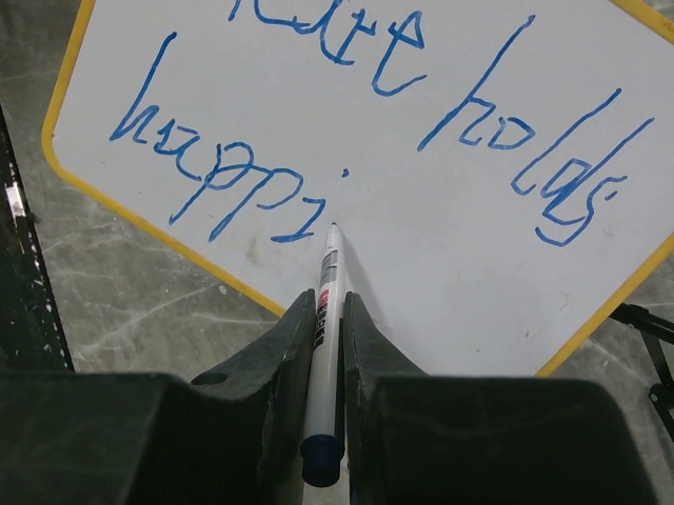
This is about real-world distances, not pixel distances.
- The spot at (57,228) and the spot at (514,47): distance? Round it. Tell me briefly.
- Roughly 36 cm in a straight line.
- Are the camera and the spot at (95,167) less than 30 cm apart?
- Yes.
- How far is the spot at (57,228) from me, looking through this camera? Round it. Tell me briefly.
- The camera is 34 cm from the spot at (57,228).
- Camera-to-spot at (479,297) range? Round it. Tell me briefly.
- I'd say 21 cm.
